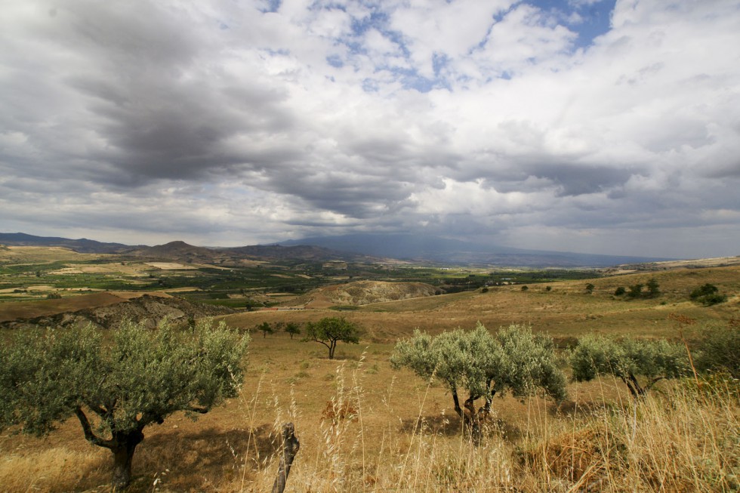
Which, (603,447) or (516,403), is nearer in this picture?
(603,447)

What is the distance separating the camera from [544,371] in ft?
62.8

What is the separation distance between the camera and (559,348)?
46.0 m

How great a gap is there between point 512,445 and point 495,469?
5.53 metres

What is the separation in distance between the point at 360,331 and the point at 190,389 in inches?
2169

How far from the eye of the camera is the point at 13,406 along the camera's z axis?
11.5 metres

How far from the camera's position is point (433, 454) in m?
5.05

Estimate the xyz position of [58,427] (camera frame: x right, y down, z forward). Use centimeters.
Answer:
(-1809, 1053, 1869)

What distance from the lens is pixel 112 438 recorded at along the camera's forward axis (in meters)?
13.5

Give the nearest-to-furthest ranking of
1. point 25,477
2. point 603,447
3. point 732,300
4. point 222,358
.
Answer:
point 603,447 < point 25,477 < point 222,358 < point 732,300

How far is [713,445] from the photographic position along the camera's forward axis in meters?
4.57

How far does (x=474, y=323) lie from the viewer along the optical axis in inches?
2653

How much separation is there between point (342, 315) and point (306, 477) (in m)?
69.4

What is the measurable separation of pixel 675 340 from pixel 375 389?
116ft

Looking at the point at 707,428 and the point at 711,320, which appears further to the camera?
the point at 711,320

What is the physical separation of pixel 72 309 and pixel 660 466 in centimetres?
8947

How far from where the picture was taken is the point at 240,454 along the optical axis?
1662cm

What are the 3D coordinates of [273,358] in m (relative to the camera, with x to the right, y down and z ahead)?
(-12.46, 14.56, 41.62)

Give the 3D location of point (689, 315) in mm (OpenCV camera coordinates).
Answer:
(51043, 10994, 51469)

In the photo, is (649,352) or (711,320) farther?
(711,320)

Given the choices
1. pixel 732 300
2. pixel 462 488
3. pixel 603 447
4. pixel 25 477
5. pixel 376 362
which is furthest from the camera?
pixel 732 300

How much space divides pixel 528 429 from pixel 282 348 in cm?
4987

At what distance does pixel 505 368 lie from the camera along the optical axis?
17797 millimetres
